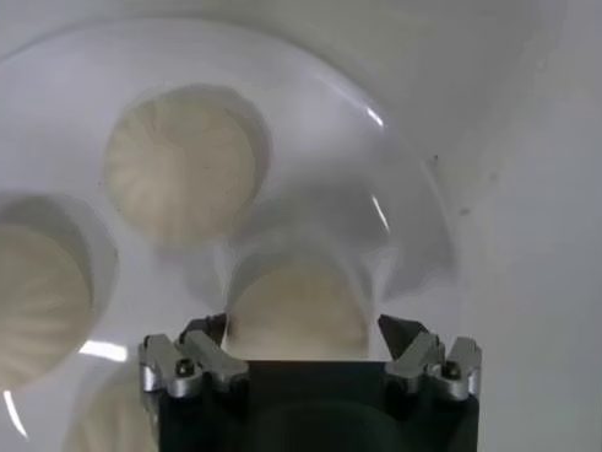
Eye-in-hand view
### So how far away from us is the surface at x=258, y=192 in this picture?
Around 23.7 centimetres.

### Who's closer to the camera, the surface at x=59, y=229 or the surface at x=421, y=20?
The nearer one is the surface at x=59, y=229.

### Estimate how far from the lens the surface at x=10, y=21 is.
Maybe 22.1 centimetres.

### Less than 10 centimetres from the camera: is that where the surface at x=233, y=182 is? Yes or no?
no

